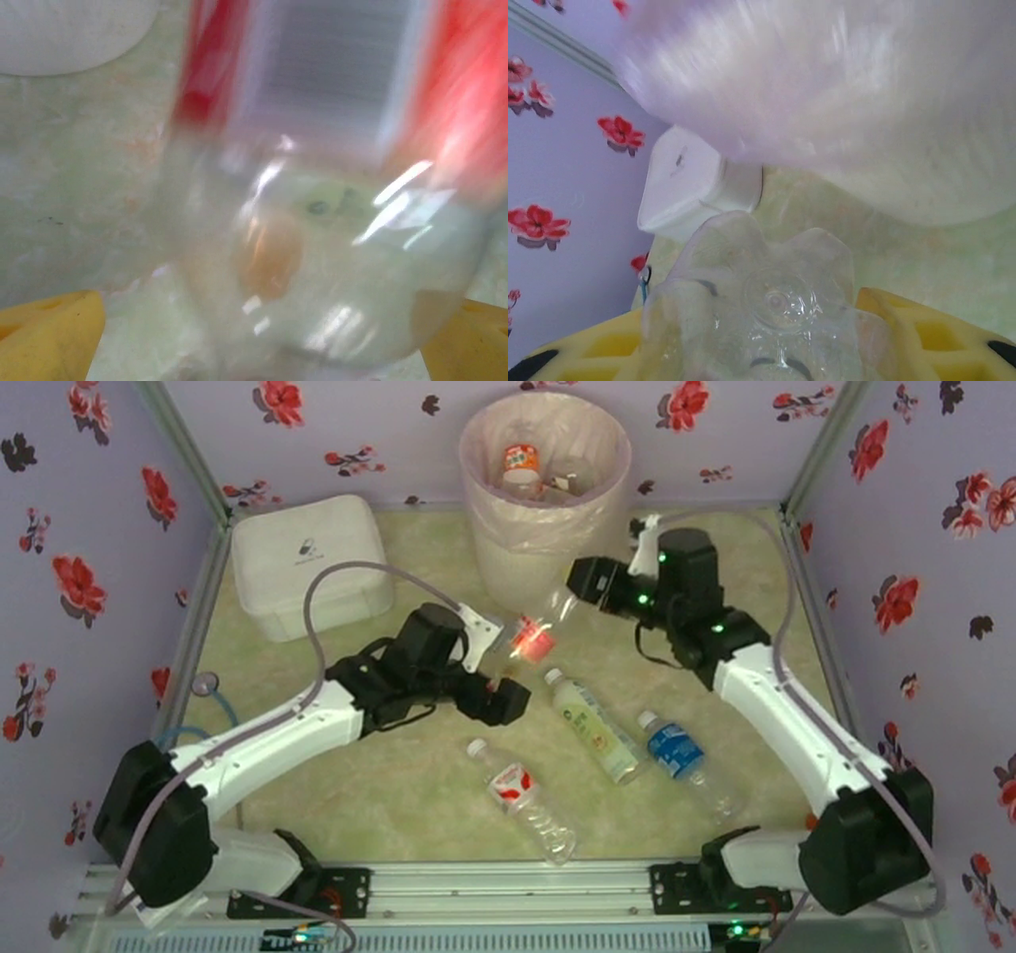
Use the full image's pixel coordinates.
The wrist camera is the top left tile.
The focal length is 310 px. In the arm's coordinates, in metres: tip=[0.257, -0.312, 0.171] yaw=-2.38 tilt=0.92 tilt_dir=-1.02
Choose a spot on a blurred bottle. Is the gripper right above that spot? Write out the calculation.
Blurred bottle: pixel (317, 239)
Where the gripper would land: (204, 302)
Offset right in the picture: about 0.093 m
Offset up in the picture: about 0.055 m
Picture right, in the arm's axes = (cos(yaw), sin(yaw)) = (cos(-2.38), sin(-2.38)) = (-0.724, -0.690)
Picture up, in the arm's axes = (-sin(yaw), cos(yaw)) = (0.690, -0.724)
Move = offset right * picture right + offset up * picture up = 0.093 * (-0.724, -0.690) + 0.055 * (0.690, -0.724) = (-0.029, -0.104) m
Goal = tip + move = (0.257, -0.312) + (-0.029, -0.104) = (0.228, -0.416) m
Length of the move = sqrt((-0.029)^2 + (-0.104)^2) = 0.108 m
Lined up (within 0.02 m)? 0.108 >= 0.02, so no
